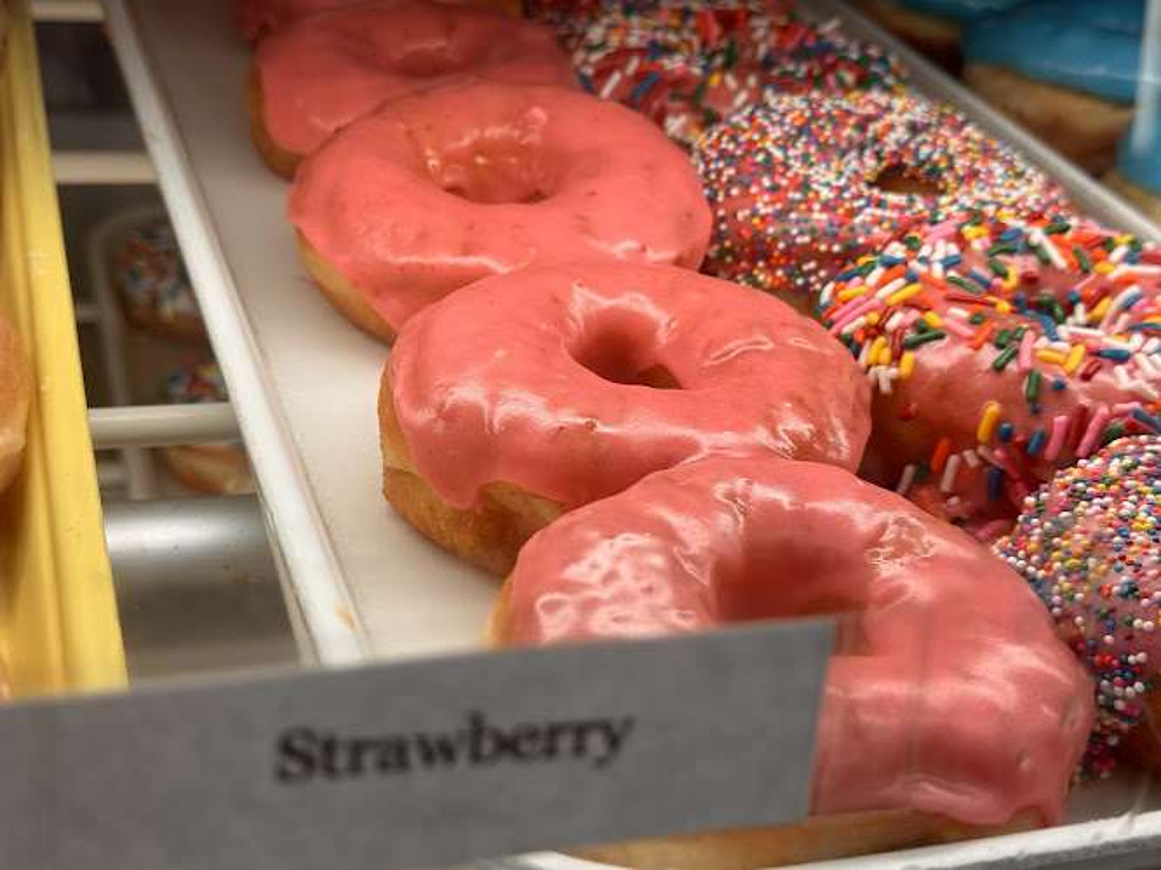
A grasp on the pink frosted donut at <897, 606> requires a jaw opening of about 88 millimetres.
